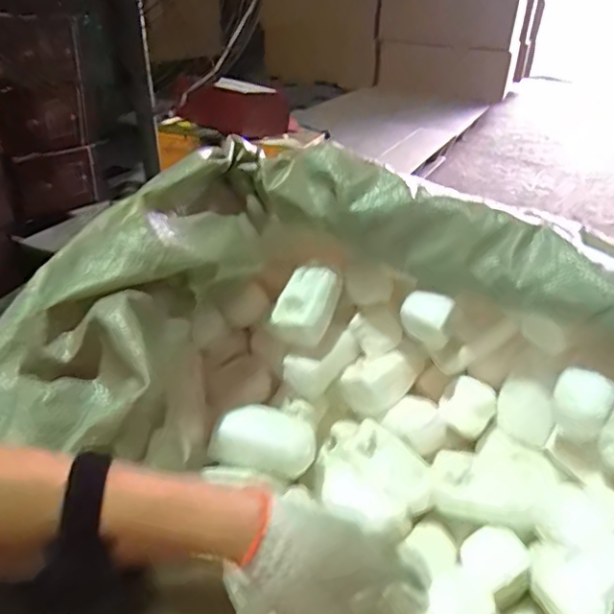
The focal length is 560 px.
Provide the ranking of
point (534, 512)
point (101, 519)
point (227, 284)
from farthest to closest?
point (227, 284) → point (534, 512) → point (101, 519)

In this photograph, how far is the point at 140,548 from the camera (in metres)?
0.327

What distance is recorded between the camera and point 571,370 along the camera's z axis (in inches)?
21.87

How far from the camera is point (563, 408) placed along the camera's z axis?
1.747 feet

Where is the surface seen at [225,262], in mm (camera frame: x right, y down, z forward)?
(-79, -44, 548)

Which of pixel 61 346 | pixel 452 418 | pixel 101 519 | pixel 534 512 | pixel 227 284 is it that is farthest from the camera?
pixel 227 284

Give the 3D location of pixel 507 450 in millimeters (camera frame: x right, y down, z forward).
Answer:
(225, 160, 625)

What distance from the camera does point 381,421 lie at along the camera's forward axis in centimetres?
67.2

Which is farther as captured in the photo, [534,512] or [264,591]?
[534,512]

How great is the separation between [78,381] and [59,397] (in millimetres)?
20

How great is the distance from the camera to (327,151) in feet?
2.006

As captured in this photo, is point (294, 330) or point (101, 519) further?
point (294, 330)

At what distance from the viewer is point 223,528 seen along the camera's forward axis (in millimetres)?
341

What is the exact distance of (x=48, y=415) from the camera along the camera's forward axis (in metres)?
0.464

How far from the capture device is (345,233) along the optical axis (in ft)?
2.020

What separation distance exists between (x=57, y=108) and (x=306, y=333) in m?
1.488

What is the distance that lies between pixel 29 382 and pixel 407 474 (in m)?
0.398

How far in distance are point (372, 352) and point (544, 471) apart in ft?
0.759

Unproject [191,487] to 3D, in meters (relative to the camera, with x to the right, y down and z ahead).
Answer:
(-0.071, 0.111, 0.344)

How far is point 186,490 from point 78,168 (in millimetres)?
1826

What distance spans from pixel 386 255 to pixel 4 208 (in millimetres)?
1341

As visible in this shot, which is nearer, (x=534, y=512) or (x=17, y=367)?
(x=17, y=367)

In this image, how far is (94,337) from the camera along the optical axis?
0.476m
